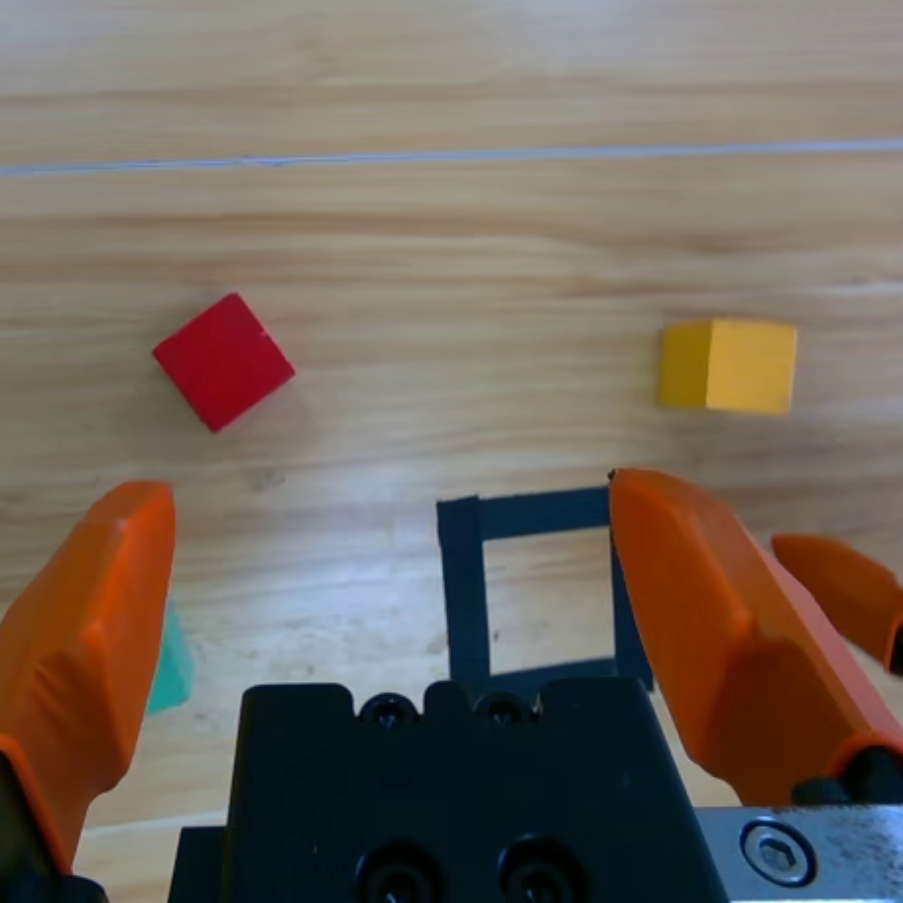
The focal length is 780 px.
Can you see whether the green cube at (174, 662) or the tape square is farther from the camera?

tape square

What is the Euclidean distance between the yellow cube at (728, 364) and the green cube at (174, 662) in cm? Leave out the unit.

26.0

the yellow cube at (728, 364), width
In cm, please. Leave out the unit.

3.9

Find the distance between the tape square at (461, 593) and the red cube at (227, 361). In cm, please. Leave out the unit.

15.2

